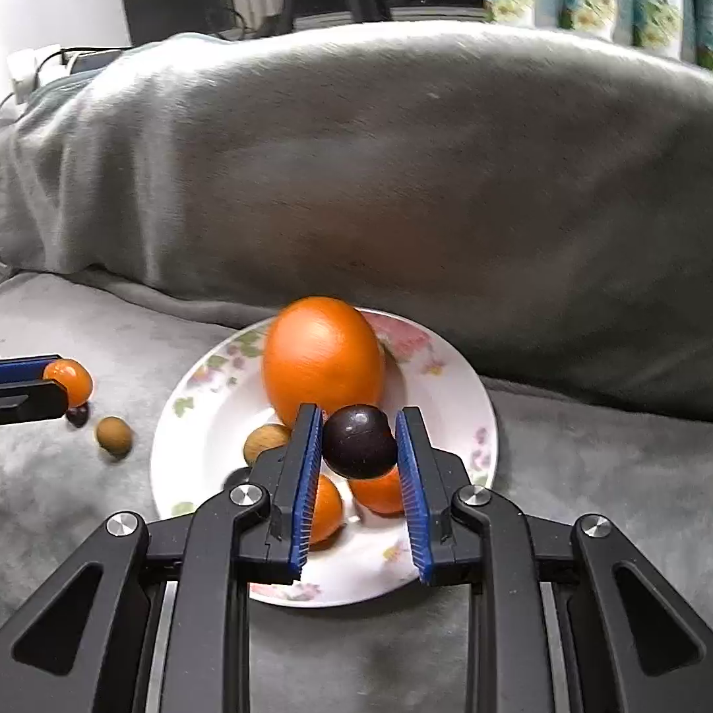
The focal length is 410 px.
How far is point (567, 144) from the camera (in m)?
0.139
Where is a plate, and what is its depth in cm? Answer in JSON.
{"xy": [217, 403], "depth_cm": 23.0}
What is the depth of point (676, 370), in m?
0.175
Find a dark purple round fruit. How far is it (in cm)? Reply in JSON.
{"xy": [357, 435], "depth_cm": 11.6}
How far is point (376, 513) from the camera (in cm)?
18.4
